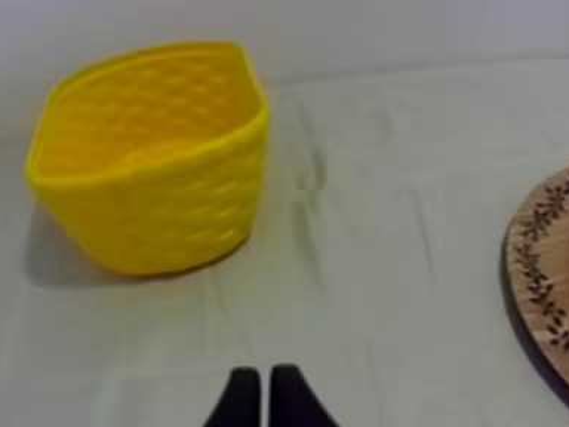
**Question:** With the gripper fingers opening to 0.4 metres, is the yellow basket at [134, 126] narrow enough to fit between them? Write 1 for yes and 0 for no.
**Answer:** 1

**Question:** To place the yellow basket at [134, 126] at the horizontal centre of the image, should we move it left or right?
**Answer:** right

